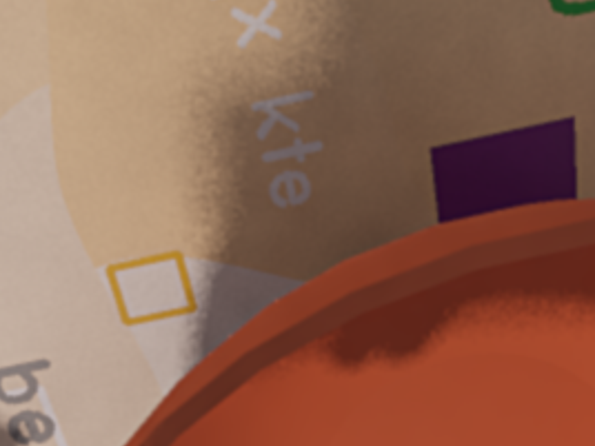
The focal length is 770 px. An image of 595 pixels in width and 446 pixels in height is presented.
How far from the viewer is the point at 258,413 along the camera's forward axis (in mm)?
139

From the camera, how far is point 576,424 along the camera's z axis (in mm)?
155

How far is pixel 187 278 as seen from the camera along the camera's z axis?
0.455ft

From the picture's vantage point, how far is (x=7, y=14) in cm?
11.8

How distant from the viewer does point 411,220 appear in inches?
5.47
